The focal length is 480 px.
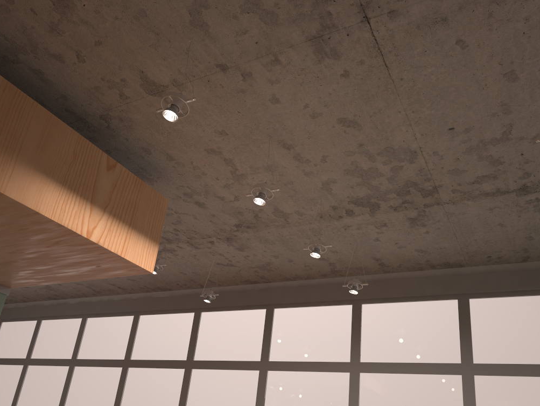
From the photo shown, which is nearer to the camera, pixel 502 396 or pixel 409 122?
pixel 409 122

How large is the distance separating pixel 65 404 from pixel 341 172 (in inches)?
203

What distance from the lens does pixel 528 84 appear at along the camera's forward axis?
2.45m

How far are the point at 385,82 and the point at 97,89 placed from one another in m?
1.62

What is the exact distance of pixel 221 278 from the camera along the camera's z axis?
5506mm

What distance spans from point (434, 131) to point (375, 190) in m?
0.73

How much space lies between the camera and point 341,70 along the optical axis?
250cm

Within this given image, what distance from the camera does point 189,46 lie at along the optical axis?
2400 mm

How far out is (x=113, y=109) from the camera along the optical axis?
297cm

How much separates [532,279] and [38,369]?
6.44 m

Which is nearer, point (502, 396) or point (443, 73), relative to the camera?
point (443, 73)

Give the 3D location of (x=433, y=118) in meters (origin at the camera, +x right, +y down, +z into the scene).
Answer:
(0.92, -0.47, 2.73)

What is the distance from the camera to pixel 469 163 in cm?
307

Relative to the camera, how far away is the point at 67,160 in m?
2.76

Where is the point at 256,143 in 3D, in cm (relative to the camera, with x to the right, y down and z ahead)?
(-9, -38, 312)

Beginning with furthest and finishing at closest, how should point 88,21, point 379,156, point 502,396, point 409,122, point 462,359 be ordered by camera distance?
1. point 462,359
2. point 502,396
3. point 379,156
4. point 409,122
5. point 88,21

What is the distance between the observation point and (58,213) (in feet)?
8.65

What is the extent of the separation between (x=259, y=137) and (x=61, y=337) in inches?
209

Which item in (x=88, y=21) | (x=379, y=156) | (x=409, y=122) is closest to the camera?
(x=88, y=21)

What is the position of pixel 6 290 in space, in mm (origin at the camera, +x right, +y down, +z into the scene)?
(-2206, 728, 3904)

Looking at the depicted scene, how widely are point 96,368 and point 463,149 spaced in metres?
5.35

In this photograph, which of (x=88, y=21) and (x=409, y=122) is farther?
(x=409, y=122)

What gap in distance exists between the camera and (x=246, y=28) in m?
2.33
